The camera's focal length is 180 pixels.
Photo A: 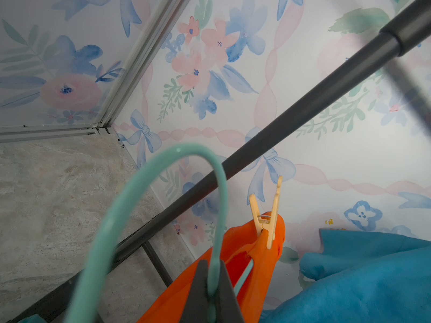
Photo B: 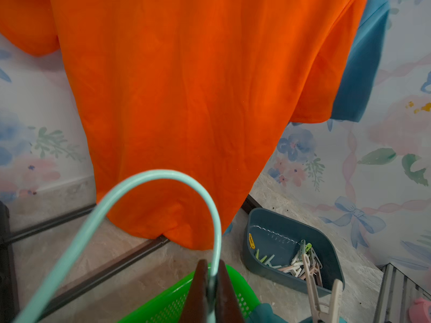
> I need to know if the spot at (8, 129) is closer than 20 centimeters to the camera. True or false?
false
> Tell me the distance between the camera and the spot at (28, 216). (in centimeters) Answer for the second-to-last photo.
The picture puts the spot at (28, 216) at a depth of 34.2 centimeters.
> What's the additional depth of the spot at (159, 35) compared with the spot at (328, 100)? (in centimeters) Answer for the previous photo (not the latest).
Depth-wise, the spot at (159, 35) exceeds the spot at (328, 100) by 29.6 centimeters.
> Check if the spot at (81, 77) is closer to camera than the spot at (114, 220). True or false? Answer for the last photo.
true
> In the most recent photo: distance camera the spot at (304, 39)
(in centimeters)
Relative to the camera, the spot at (304, 39) sits at a depth of 20.6 centimeters.
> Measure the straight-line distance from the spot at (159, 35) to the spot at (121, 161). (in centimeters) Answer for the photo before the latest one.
Taking depth into account, the spot at (159, 35) and the spot at (121, 161) are 35.3 centimeters apart.
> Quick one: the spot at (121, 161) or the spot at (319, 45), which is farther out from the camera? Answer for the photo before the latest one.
Between the spot at (319, 45) and the spot at (121, 161), the more distant from the lens is the spot at (121, 161).
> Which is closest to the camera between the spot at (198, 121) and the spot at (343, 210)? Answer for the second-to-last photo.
Comparing the spot at (198, 121) with the spot at (343, 210), the nearer to the camera is the spot at (343, 210).
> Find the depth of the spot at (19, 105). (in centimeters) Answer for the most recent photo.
Along the camera's viewing axis, the spot at (19, 105) is 36.0 centimeters out.
